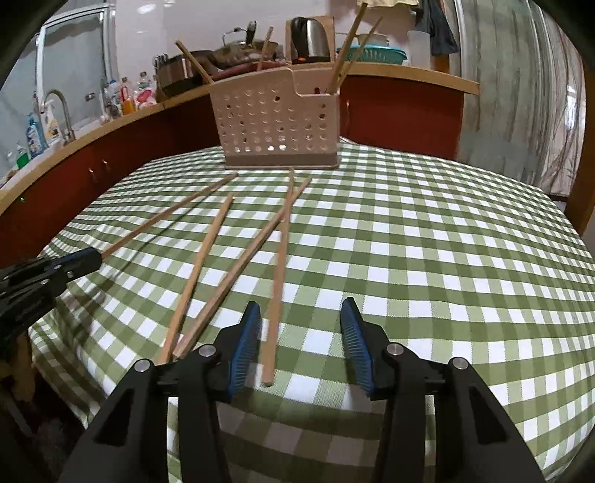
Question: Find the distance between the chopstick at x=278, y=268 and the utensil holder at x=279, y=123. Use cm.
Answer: 21 cm.

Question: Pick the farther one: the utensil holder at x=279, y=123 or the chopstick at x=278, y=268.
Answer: The utensil holder.

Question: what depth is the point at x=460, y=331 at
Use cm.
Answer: 11 cm.

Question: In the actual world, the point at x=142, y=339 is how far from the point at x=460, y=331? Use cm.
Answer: 21 cm.

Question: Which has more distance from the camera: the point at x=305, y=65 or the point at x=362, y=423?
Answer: The point at x=305, y=65.

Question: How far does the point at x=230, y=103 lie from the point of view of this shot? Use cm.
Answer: 26 cm.

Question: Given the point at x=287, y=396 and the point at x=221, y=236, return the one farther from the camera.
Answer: The point at x=221, y=236.

